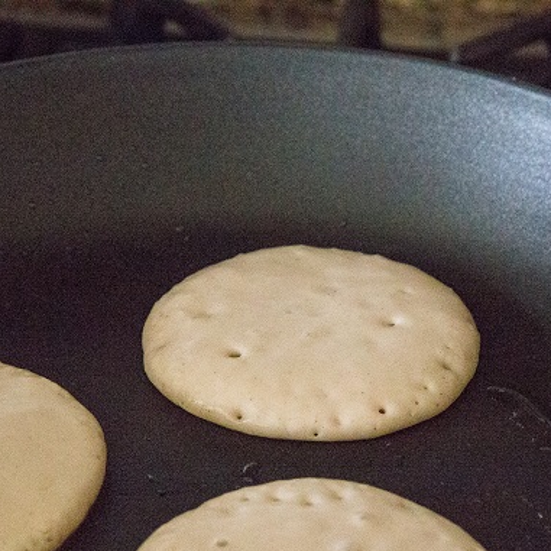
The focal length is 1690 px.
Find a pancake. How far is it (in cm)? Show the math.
Location: (310, 344)
Edges: (142, 342), (477, 347)
Span in the image = √((477 − 142)² + (347 − 342)²) = 335 px
True span ≈ 9.8 cm
Distance = focal length × true span ÷ span in the image = 1690 × 9.8 ÷ 335 = 49.4 cm
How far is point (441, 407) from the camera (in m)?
0.482
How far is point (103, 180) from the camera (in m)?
0.545
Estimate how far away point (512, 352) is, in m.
0.506
